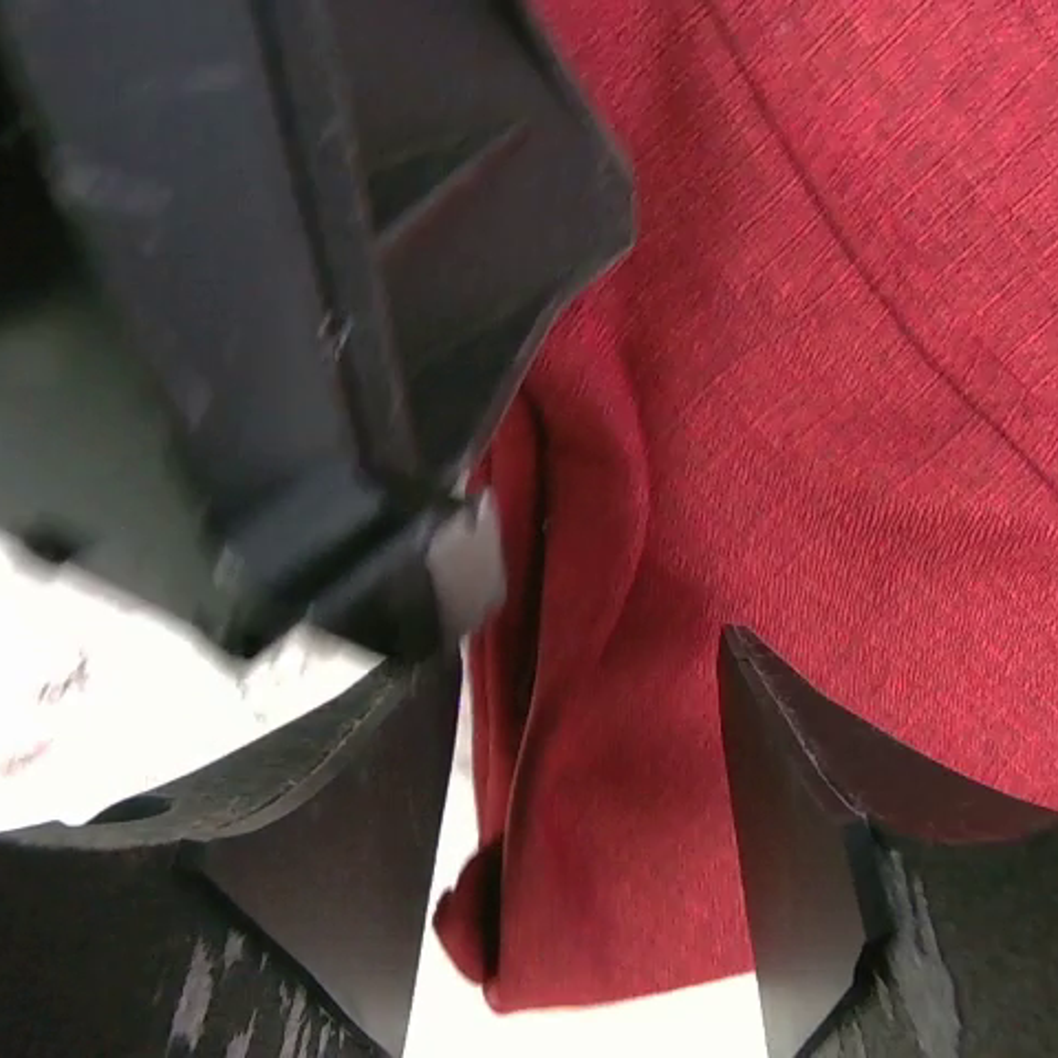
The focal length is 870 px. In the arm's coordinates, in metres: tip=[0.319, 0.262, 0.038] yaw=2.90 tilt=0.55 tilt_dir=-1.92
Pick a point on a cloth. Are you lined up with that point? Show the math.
Cloth: pixel (935, 397)
Where the gripper would land: (584, 617)
Error right in the image ≈ 0.066 m
Error up in the image ≈ 0.039 m
Image right, in the arm's axes = (cos(yaw), sin(yaw)) = (cos(2.90), sin(2.90)) = (-0.971, 0.239)
Image up, in the arm's axes = (-sin(yaw), cos(yaw)) = (-0.239, -0.971)
Move = error right × image right + error up × image up = 0.066 × (-0.971, 0.239) + 0.039 × (-0.239, -0.971) = (-0.073, -0.022) m
Target = tip + move = (0.319, 0.262) + (-0.073, -0.022) = (0.246, 0.240) m
Distance to move = √((-0.073)² + (-0.022)²) = 0.076 m
Lined up (within 0.02 m)? 0.076 ≥ 0.02, so no
